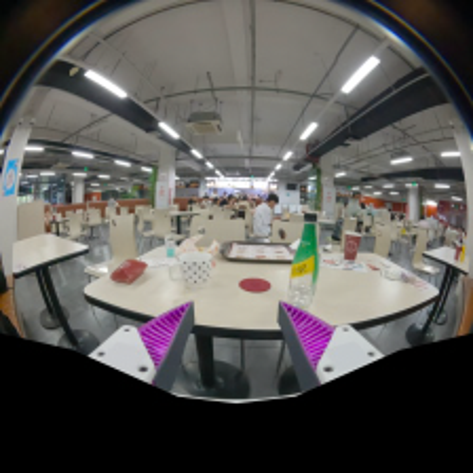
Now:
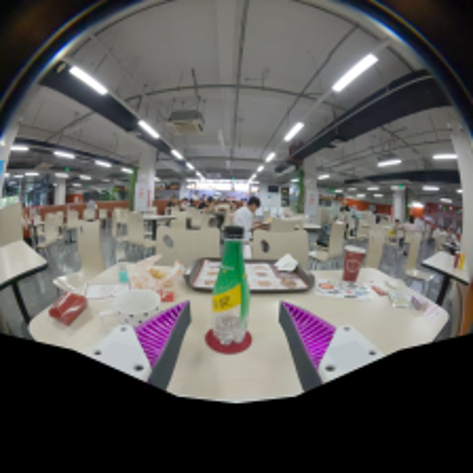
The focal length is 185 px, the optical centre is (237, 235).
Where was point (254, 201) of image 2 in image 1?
[273, 198]
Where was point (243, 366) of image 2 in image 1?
[266, 298]
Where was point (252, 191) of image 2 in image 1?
[271, 188]
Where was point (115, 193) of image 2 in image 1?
[134, 191]
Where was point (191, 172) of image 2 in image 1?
[210, 170]
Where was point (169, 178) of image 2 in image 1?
[189, 176]
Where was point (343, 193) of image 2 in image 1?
[359, 191]
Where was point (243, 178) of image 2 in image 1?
[262, 176]
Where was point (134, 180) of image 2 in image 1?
[154, 179]
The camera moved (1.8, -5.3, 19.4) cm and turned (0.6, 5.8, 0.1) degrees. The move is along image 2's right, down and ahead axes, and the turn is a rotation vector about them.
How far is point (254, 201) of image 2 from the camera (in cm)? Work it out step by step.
In image 1: (273, 198)
Lens distortion: small
Corrected for the turn = (273, 198) rotated by (-0.6, -5.8, -0.1) degrees = (254, 200)
Disparity in y = 200 - 201 = -1 px, too small to triangulate
Depth ≈ 283.1 cm
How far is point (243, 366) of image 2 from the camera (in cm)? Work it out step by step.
In image 1: (266, 298)
Lens distortion: too large to triangulate
Depth ≈ 24.3 cm
